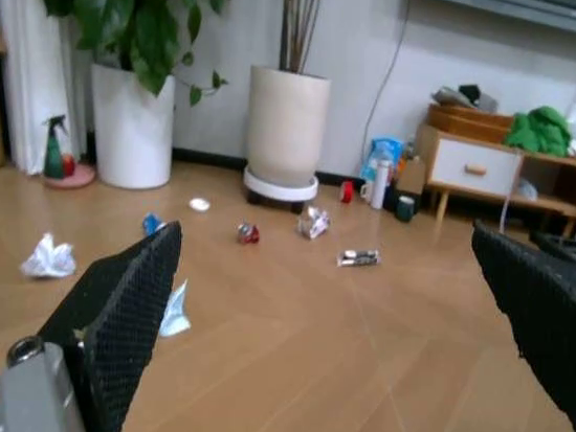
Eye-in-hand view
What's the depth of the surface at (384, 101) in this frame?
About 2.07 m from the camera.
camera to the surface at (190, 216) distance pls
The surface at (190, 216) sits about 1.49 m away.
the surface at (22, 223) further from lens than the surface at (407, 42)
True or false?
false
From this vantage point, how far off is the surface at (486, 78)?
Roughly 2.08 m.
